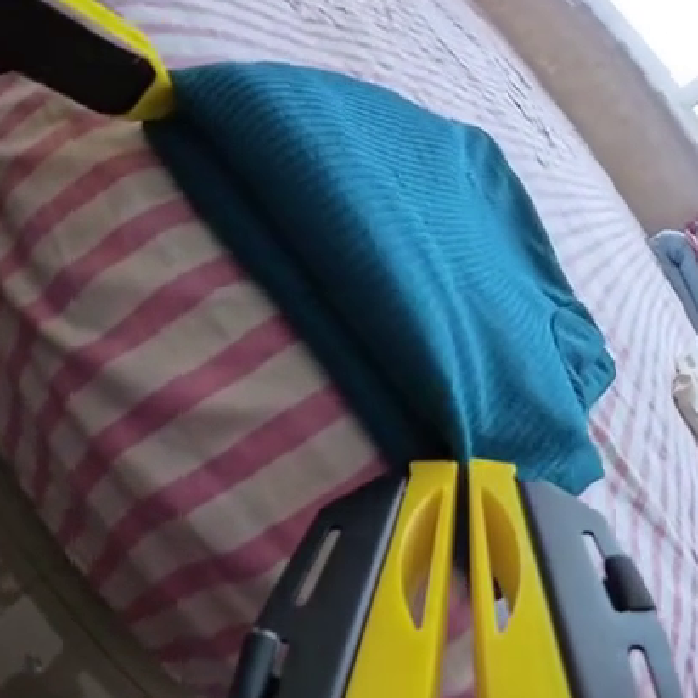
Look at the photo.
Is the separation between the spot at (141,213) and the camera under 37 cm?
Yes.
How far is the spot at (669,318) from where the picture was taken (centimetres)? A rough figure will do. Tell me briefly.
Relative to the camera, the spot at (669,318) sits at a depth of 117 cm.
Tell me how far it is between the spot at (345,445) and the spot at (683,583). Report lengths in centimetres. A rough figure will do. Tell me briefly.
The spot at (683,583) lies at a distance from the spot at (345,445) of about 42 cm.
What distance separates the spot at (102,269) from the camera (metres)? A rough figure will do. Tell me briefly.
The spot at (102,269) is at a depth of 0.23 m.
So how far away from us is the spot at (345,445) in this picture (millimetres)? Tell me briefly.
Seen from the camera, the spot at (345,445) lies at a depth of 218 mm.
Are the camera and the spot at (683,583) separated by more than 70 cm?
No.
